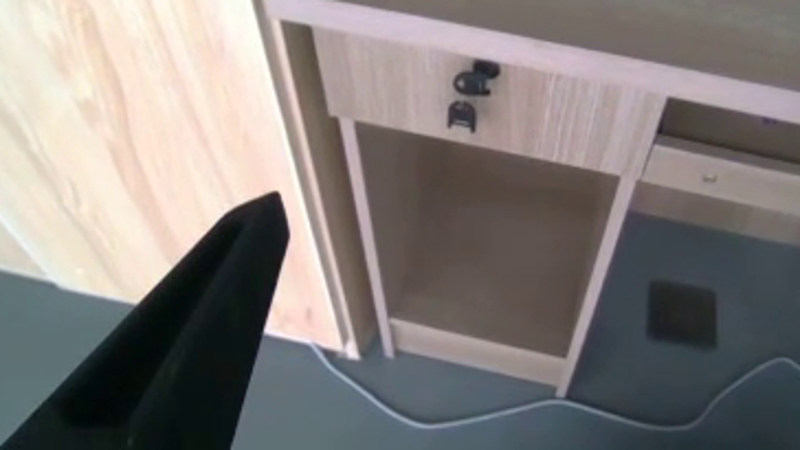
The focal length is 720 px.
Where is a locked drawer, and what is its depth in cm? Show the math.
Position in the image: (508, 108)
Edges: (320, 70), (652, 138)
Span in pixels = √((652 - 320)² + (138 - 70)²) = 339 px
Physical span ≈ 27.8 cm
Depth = focal length × physical span / span in pixels = 720 × 27.8 / 339 = 59.0 cm
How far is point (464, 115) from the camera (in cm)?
57.8
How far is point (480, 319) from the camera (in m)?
1.01
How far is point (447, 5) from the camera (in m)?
0.53
